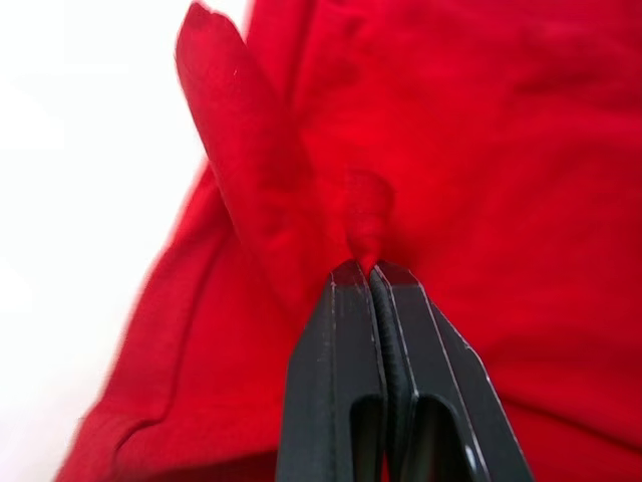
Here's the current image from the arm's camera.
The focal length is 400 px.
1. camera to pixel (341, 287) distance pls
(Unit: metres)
0.075 metres or so.
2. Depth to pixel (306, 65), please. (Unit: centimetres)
About 14.3 centimetres from the camera.
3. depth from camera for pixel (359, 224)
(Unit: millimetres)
The depth is 100 millimetres.
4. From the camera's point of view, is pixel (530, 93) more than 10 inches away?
no
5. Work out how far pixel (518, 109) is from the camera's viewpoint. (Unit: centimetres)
13.4 centimetres, roughly.
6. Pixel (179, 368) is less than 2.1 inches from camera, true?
no
